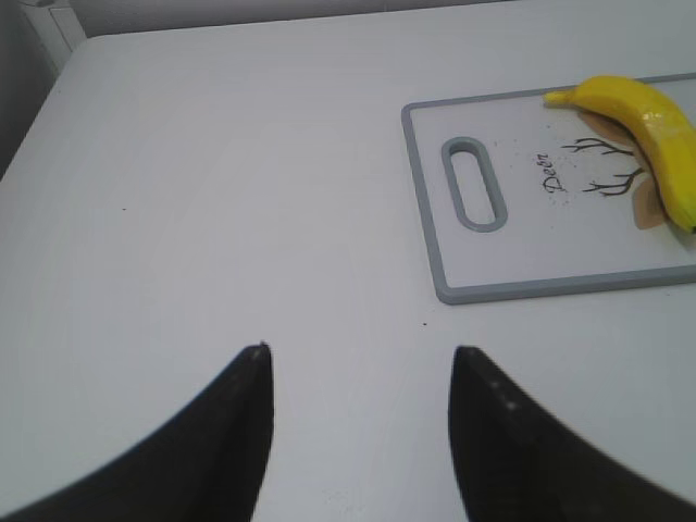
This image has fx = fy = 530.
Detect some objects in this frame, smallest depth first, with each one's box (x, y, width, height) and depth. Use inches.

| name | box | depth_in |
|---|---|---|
| white cutting board | [402, 75, 294, 228] | 16.2 |
| yellow banana | [544, 76, 152, 157] | 16.8 |

